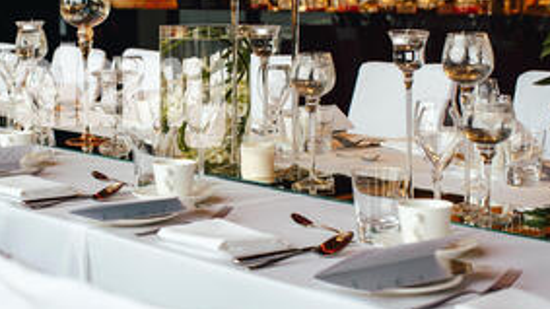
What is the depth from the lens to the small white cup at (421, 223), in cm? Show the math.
Edges: (398, 220), (451, 220)
Actual span across the view ~ 8.4 cm
Span in the image = 451 - 398 = 53 px
Focal length ~ 1080 px
Distance from the camera = focal length * actual span / span in the image = 1080 * 8.4 / 53 = 171.2 cm
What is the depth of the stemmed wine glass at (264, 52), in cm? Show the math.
Edges: (261, 24), (261, 134)
Actual span across the view ~ 27.4 cm
Span in the image = 134 - 24 = 110 px
Distance from the camera = focal length * actual span / span in the image = 1080 * 27.4 / 110 = 269.0 cm
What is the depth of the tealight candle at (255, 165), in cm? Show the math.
Edges: (258, 141), (258, 183)
Actual span across the view ~ 9.2 cm
Span in the image = 183 - 141 = 42 px
Distance from the camera = focal length * actual span / span in the image = 1080 * 9.2 / 42 = 236.6 cm
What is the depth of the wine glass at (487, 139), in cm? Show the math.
Edges: (507, 99), (480, 224)
Actual span across the view ~ 22.1 cm
Span in the image = sqrt((507 - 480)**2 + (224 - 99)**2) = 128 px
Distance from the camera = focal length * actual span / span in the image = 1080 * 22.1 / 128 = 186.5 cm
